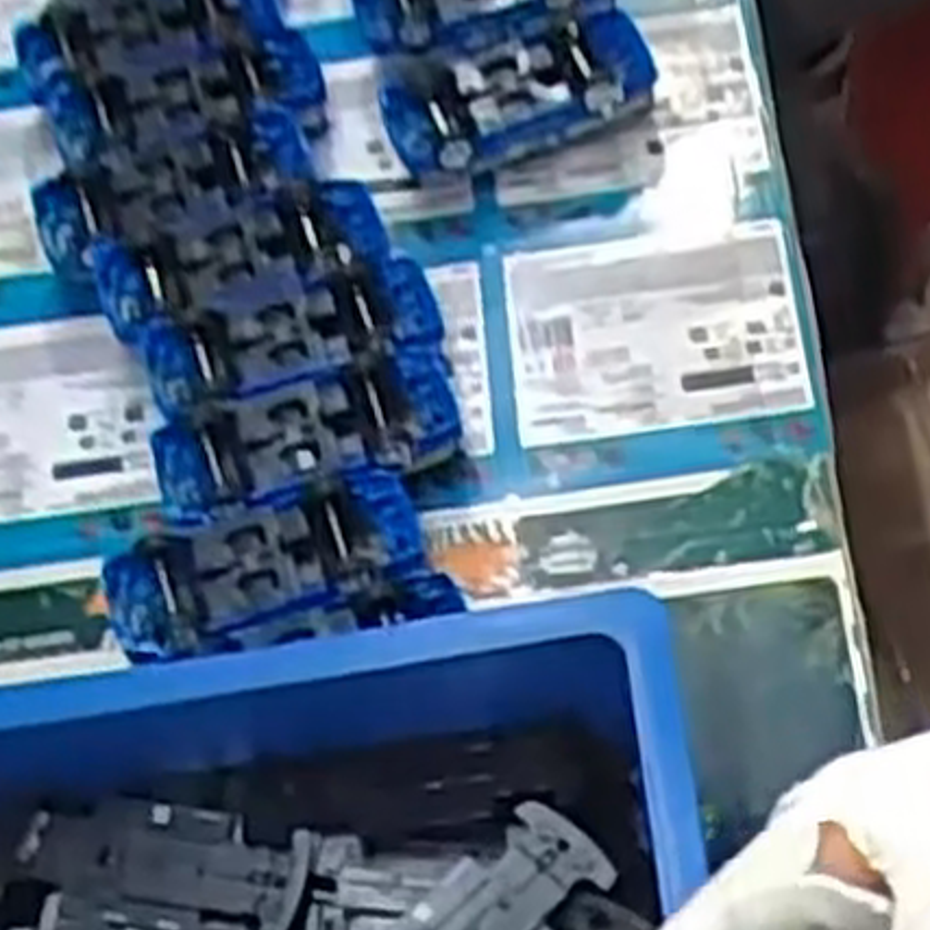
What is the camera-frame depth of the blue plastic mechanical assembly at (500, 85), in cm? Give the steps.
Edges: (385, 130), (654, 64)
True size across the line of sight ≈ 13.3 cm
Size in pixels = √((654 - 385)² + (130 - 64)²) = 277 px
Focal length ≈ 1660 px
Depth = focal length × true size / size in pixels = 1660 × 13.3 / 277 = 79.7 cm
